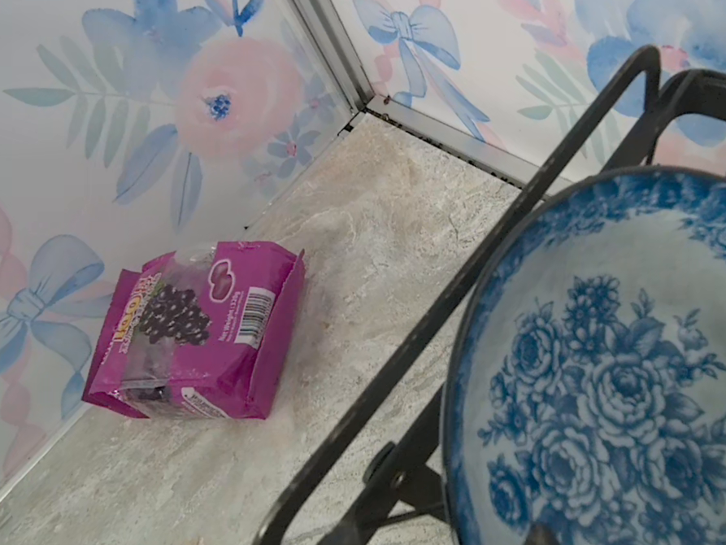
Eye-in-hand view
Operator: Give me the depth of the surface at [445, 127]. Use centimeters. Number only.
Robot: 57.1
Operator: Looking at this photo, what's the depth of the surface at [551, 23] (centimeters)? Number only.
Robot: 36.4
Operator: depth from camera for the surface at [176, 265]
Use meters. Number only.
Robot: 0.514
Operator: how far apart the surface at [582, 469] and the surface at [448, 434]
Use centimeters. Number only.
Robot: 4.1
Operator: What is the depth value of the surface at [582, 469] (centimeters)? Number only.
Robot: 13.5
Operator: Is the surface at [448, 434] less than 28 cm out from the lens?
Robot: yes
